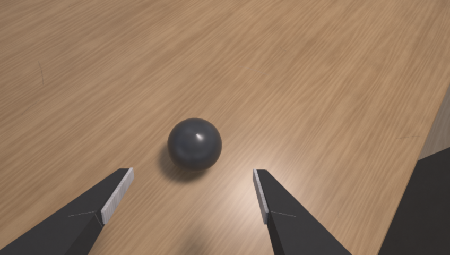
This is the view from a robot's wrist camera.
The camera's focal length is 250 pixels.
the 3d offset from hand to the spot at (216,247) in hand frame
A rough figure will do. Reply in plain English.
Go 1 centimetre to the right, 8 centimetres down and 3 centimetres forward.

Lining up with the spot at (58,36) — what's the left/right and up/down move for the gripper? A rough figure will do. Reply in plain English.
The offset is 14 centimetres to the left and 6 centimetres up.

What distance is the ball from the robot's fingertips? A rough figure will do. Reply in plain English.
Around 5 centimetres, I'd say.

